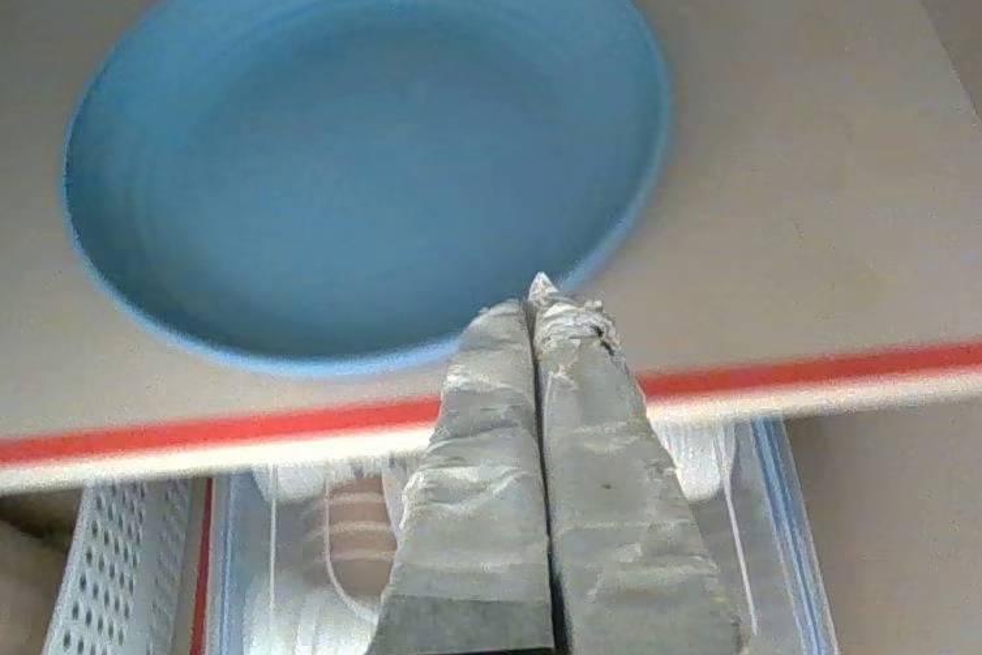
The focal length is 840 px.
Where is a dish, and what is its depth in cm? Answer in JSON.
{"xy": [369, 137], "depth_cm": 30.6}
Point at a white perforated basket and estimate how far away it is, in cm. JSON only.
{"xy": [99, 639], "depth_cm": 51.4}
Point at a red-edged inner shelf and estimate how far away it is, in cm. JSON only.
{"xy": [863, 274], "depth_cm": 25.3}
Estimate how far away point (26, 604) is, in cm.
47.4
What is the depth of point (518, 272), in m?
0.264
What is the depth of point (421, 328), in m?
0.255
